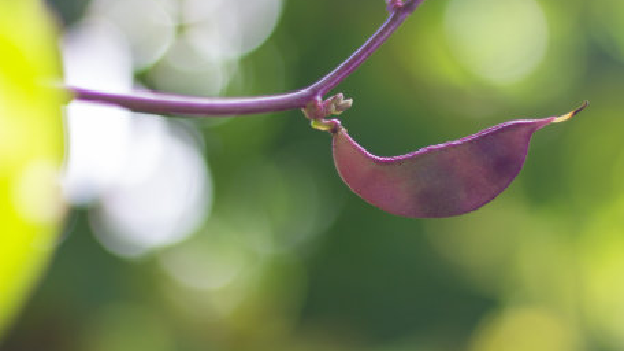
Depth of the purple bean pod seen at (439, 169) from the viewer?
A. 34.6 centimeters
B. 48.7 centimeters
A

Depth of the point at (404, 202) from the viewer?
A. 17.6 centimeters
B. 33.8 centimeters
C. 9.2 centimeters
B

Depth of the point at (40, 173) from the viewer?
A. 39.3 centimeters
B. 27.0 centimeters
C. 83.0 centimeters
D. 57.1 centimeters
B

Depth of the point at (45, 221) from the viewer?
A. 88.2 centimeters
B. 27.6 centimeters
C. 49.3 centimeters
B

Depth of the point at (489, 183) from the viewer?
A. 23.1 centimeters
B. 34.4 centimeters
B

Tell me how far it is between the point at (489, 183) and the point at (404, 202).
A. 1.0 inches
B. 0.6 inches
A

